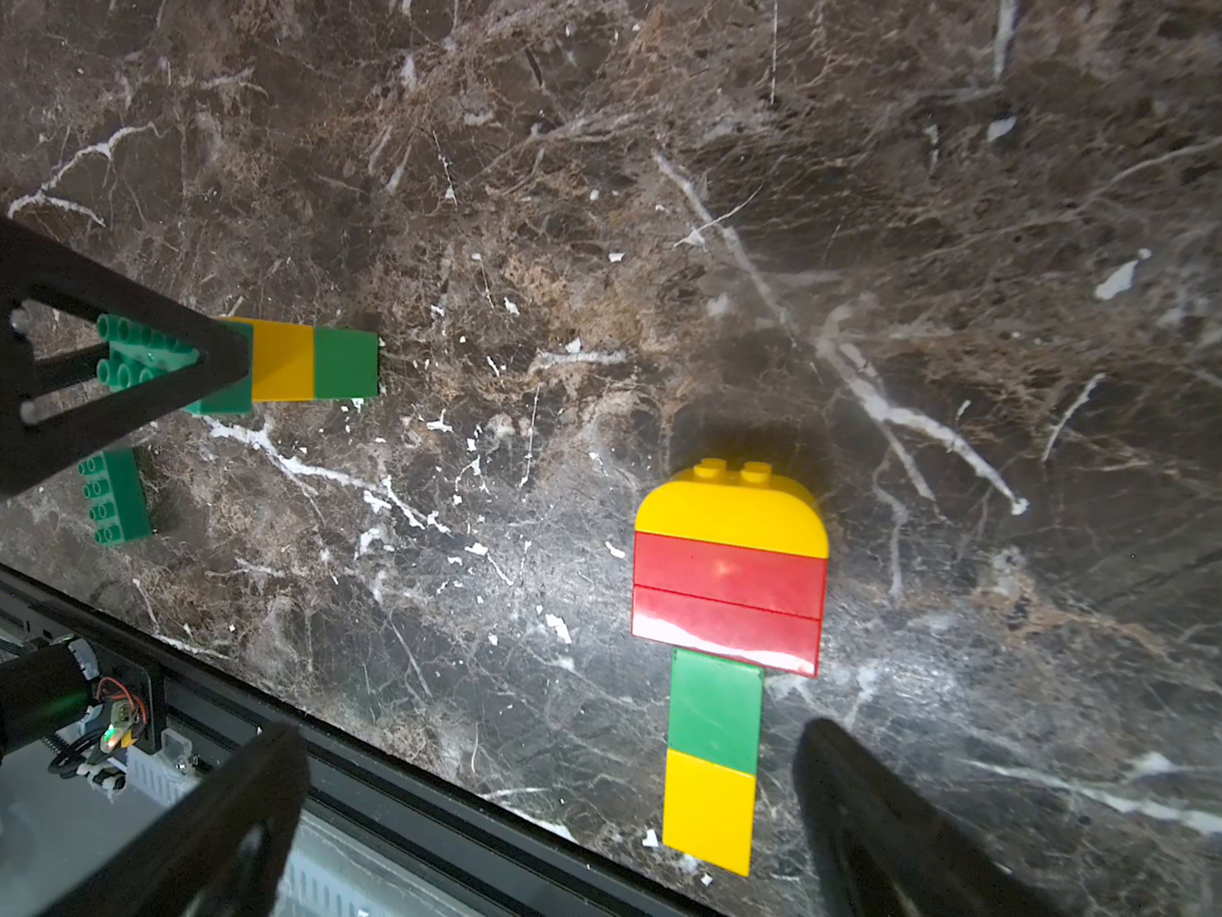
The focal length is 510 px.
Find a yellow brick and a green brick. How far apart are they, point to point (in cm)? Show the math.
Yellow brick: pixel (708, 791), depth ≈ 19.0 cm
Green brick: pixel (713, 685), depth ≈ 18.5 cm
Difference in the image plane ≈ 3.9 cm
Depth difference = 19.0 − 18.5 = 0.5 cm
Total distance = √(difference in the image plane² + depth difference²) = √(3.9² + 0.5²) = 3.9 cm
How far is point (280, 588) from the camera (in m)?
0.329
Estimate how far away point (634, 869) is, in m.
0.244
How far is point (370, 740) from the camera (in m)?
0.310
